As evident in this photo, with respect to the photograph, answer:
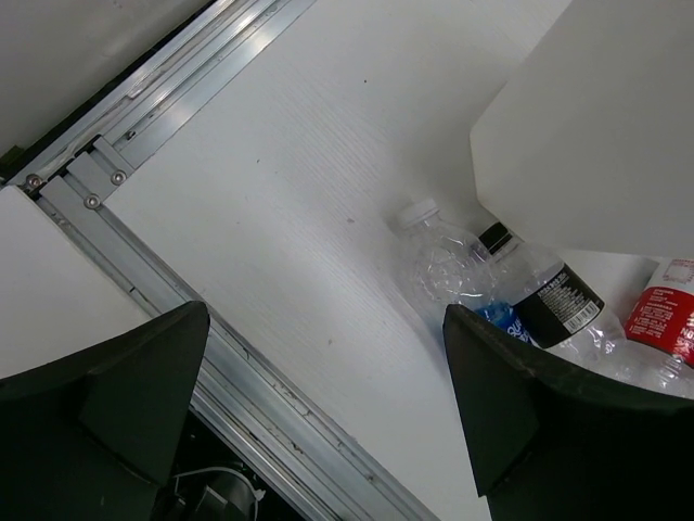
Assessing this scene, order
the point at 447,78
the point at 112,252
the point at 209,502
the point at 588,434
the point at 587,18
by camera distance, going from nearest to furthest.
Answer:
the point at 588,434
the point at 587,18
the point at 209,502
the point at 112,252
the point at 447,78

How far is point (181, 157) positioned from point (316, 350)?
0.636ft

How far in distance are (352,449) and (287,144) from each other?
0.264 meters

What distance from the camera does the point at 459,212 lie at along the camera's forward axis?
0.373 m

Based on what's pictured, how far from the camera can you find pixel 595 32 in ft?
0.659

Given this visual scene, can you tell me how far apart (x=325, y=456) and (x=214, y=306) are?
0.516ft

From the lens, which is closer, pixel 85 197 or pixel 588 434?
pixel 588 434

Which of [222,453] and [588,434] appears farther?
[222,453]

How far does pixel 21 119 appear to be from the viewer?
340 millimetres

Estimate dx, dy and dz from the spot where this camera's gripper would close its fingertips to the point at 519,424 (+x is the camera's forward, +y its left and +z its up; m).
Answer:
(-0.061, -0.043, -0.017)

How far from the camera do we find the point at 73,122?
355 mm

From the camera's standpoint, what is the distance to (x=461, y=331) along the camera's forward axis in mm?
130

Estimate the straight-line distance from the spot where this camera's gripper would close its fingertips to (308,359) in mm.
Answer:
218

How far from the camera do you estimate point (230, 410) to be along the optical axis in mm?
351

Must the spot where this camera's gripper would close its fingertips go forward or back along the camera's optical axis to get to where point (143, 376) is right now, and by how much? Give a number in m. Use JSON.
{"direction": "back", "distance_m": 0.047}

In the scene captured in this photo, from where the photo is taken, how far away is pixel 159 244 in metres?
0.346

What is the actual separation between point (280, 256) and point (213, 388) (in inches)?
4.78

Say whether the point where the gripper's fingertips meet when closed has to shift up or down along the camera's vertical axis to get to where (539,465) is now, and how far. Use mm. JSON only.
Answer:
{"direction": "down", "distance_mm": 21}

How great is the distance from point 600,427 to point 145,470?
0.100m

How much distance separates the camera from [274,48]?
359 mm

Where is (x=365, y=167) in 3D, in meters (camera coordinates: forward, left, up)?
(0.365, -0.023, 0.083)

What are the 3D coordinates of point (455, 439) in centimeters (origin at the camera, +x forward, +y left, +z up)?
(37.0, -10.2, -15.2)

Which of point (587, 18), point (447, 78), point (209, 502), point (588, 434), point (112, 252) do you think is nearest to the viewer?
point (588, 434)

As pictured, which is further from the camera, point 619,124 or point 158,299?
point 158,299

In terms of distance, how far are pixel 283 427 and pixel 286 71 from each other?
30.0cm

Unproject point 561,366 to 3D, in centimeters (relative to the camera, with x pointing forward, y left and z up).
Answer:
(8.9, -4.7, -2.1)

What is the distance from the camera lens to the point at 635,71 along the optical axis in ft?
0.629
